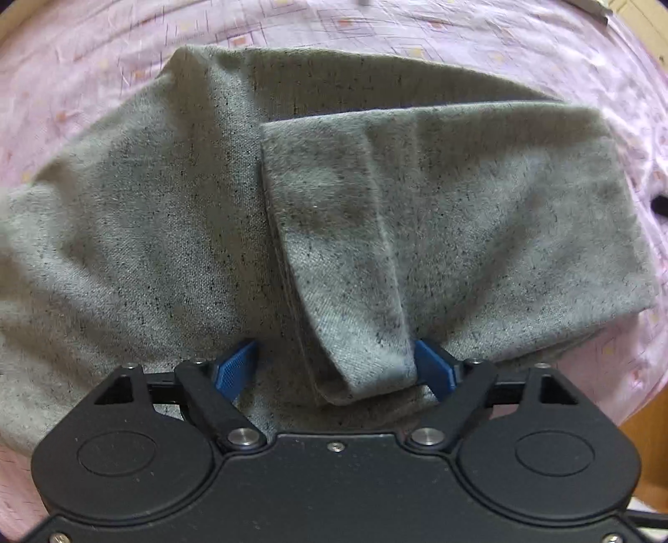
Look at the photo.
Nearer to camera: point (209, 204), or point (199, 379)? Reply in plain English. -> Point (199, 379) is closer to the camera.
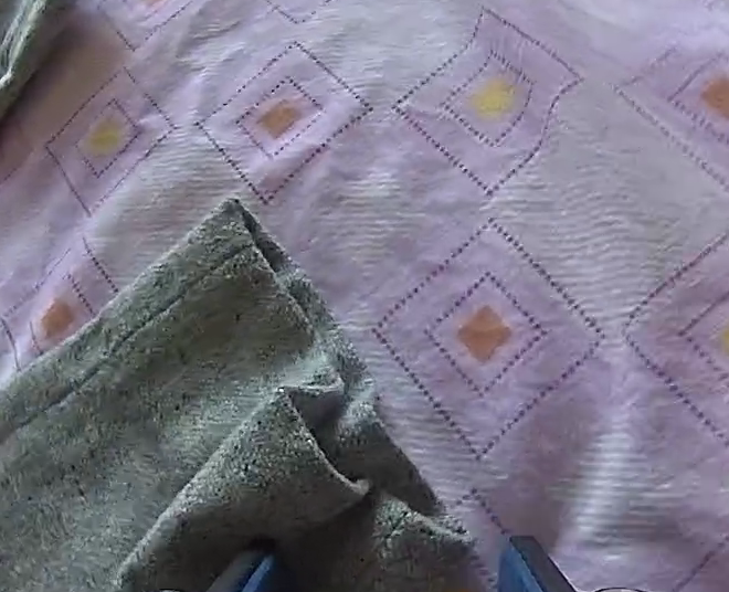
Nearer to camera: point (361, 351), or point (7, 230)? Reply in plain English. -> Point (361, 351) is closer to the camera.
